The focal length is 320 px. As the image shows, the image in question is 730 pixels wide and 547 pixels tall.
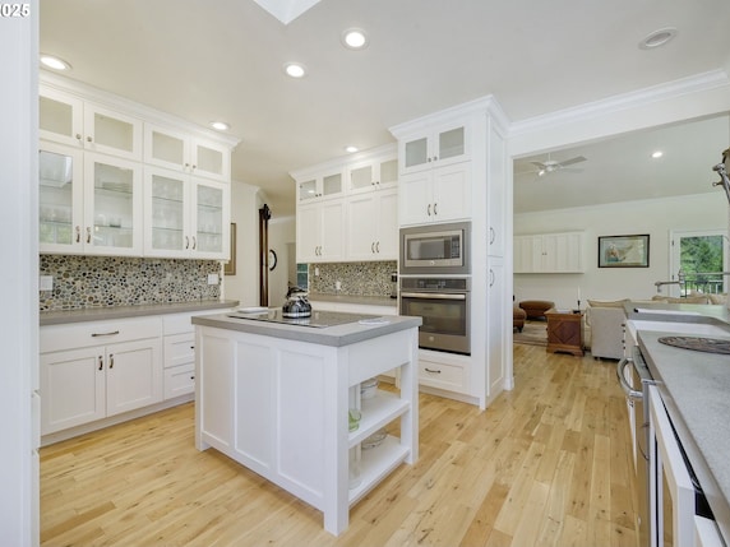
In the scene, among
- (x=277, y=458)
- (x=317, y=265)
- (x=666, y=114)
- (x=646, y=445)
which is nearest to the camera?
(x=646, y=445)

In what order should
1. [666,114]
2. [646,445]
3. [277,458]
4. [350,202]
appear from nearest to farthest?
[646,445]
[277,458]
[666,114]
[350,202]

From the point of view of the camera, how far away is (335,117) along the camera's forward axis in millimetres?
2990

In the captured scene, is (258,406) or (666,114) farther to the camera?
(666,114)

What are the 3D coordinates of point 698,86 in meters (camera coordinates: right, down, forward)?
(2.42, -1.35, 2.22)

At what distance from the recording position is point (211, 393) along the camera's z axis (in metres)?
2.06

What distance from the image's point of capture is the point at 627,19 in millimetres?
1728

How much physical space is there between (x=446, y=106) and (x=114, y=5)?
2239 millimetres

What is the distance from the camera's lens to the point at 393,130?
3167 mm

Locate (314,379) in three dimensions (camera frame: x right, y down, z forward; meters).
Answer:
(-0.22, 0.49, 1.50)

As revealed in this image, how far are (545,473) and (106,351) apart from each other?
304 cm

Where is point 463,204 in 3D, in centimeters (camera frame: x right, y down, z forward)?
(88, -61, 281)

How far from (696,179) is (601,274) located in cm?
233

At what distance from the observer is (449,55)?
2082mm

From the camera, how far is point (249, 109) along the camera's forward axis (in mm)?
2863

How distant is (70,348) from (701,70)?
15.5ft

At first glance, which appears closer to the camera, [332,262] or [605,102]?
[605,102]

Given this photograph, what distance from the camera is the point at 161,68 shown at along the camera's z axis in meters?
2.32

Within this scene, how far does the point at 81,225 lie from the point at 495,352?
357 centimetres

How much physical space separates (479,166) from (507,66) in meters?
0.74

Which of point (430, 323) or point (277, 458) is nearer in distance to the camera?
point (277, 458)

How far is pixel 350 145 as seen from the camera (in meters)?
3.65

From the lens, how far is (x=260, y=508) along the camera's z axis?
1627 millimetres
